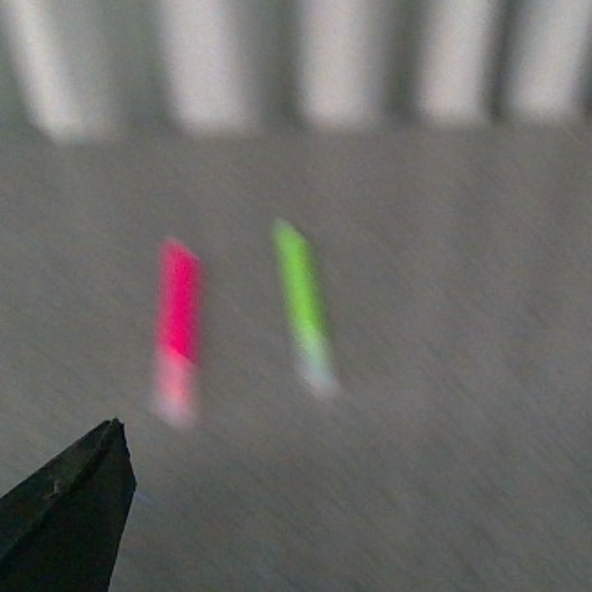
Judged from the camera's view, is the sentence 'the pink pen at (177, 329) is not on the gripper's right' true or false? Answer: true
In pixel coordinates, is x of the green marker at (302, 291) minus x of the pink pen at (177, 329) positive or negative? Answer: positive
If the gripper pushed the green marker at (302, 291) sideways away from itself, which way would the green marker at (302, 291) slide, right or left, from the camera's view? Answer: left
